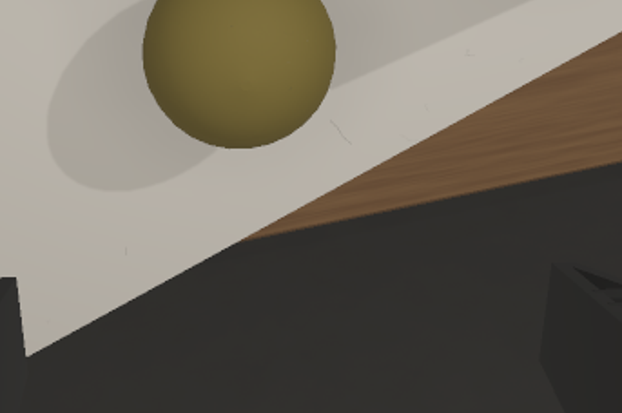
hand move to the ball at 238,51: Left 4 millimeters / up 17 millimeters / forward 98 millimeters.
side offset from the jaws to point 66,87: Left 59 millimeters.
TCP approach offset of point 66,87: 153 millimeters.
